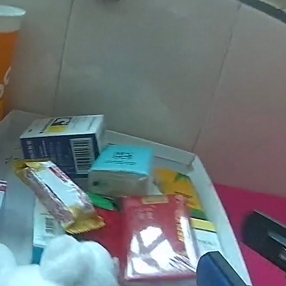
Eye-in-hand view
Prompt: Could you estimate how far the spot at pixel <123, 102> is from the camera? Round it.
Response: 38 centimeters

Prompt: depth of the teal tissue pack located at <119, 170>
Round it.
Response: 25 centimeters

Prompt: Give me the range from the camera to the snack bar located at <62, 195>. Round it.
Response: 21 centimeters

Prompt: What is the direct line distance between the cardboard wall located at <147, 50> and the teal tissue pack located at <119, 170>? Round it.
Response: 17 centimeters

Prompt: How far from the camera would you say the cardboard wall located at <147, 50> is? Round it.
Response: 35 centimeters

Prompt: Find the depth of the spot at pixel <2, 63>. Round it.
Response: 27 centimeters

